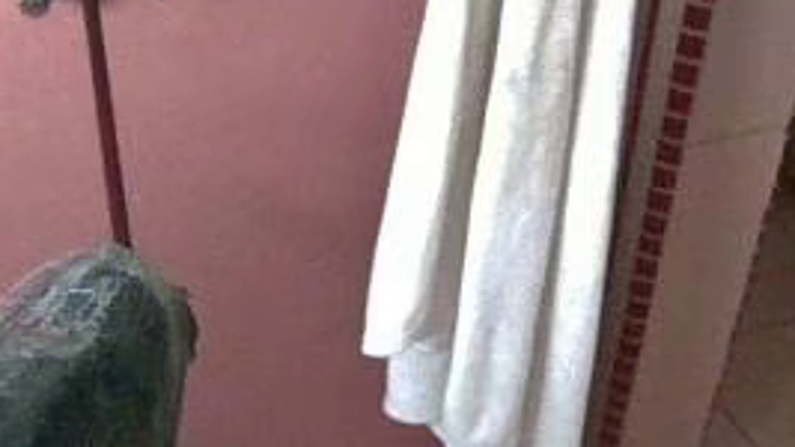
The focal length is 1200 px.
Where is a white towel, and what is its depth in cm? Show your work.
Position in the image: (519, 105)
Edges: (407, 105), (622, 133)
Span in pixels = sqrt((622 - 407)^2 + (133 - 105)^2) = 217 px
Physical span ≈ 11.5 cm
Distance = focal length * physical span / span in pixels = 1200 * 11.5 / 217 = 63.6 cm
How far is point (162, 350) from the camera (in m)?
0.09
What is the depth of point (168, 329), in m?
0.10
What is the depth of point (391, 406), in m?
0.79
